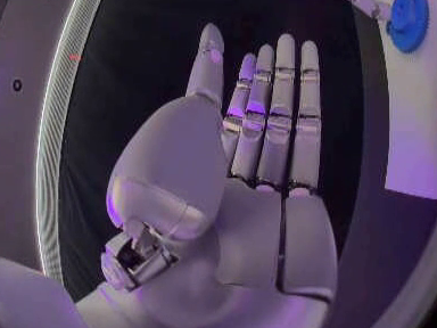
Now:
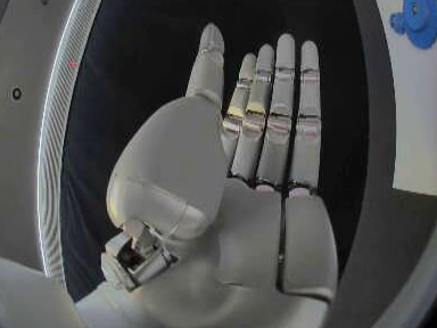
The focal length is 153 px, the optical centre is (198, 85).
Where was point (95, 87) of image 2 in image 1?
[95, 81]
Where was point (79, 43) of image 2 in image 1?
[79, 38]
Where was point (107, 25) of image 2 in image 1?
[108, 20]
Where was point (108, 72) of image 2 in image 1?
[109, 67]
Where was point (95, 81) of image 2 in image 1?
[95, 75]
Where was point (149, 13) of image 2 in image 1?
[150, 9]
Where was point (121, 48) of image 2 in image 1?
[121, 43]
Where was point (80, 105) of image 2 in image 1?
[80, 99]
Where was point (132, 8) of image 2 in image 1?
[133, 4]
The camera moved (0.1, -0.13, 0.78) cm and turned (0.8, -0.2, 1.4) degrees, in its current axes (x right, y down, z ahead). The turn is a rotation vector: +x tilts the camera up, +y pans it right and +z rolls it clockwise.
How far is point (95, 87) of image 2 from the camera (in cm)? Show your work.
In image 1: (95, 81)
Lens distortion: too large to triangulate
Depth ≈ 106.2 cm
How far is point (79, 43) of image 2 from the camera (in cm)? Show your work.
In image 1: (79, 38)
Lens distortion: too large to triangulate
Depth ≈ 131.5 cm
